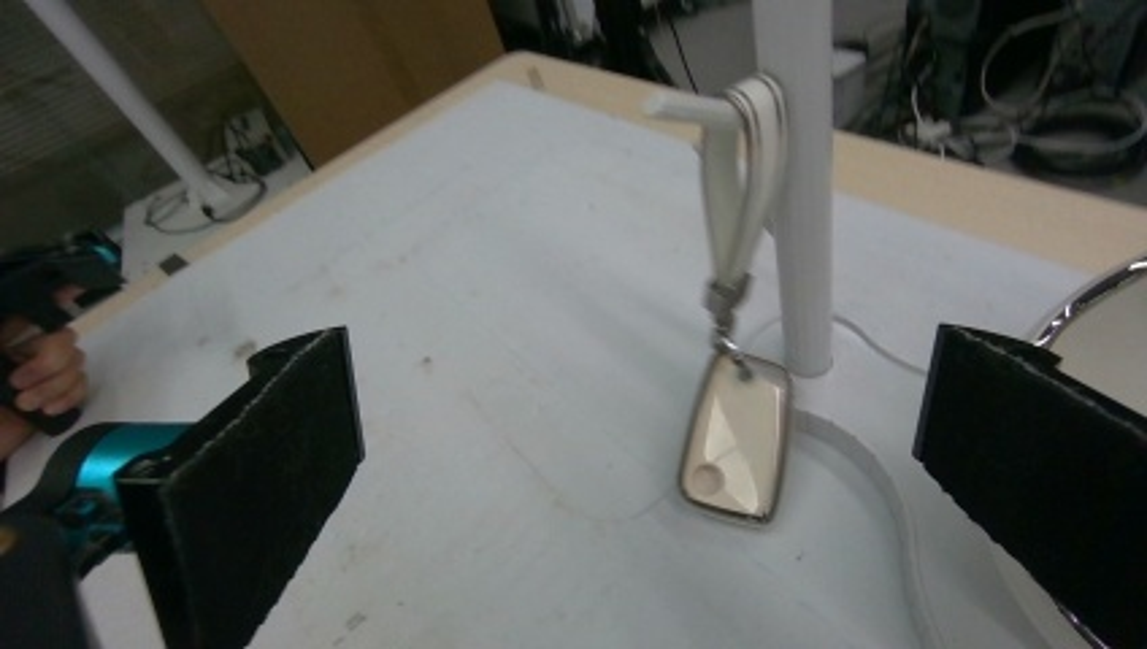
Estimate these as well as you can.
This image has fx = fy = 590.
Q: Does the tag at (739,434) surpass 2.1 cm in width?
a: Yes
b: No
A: a
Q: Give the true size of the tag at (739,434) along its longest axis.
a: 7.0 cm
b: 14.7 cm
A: a
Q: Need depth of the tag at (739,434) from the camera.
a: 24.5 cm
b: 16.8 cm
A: a
